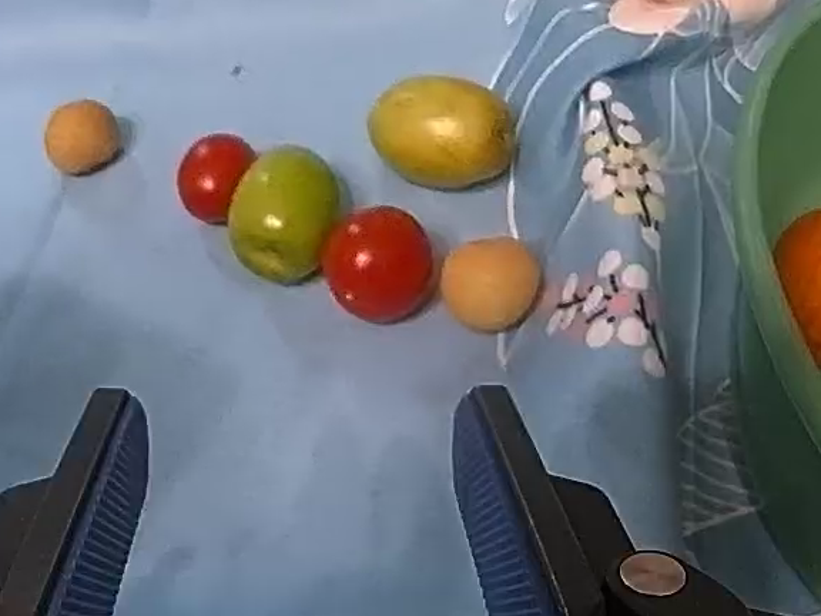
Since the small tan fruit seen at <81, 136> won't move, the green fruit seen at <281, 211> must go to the left in the image to meet it.
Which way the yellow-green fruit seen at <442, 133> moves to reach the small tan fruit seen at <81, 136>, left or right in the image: left.
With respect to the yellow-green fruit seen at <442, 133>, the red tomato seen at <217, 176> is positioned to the left in the frame.
